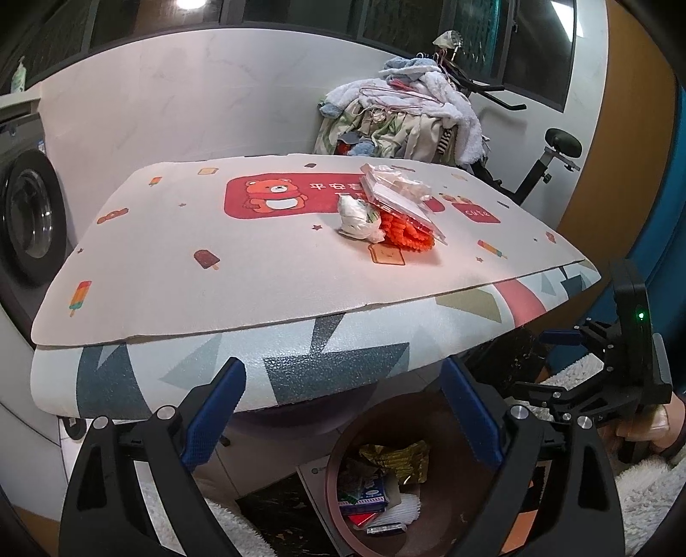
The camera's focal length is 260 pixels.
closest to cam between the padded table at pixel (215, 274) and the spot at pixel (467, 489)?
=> The padded table at pixel (215, 274).
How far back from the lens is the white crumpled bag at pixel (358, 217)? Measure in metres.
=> 0.289 metres.
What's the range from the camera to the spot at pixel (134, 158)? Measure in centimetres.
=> 76.9 centimetres.
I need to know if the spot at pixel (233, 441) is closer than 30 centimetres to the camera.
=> No.
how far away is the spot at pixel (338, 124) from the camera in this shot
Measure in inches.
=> 43.3 inches.
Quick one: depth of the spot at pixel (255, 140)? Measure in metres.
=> 1.075 metres.
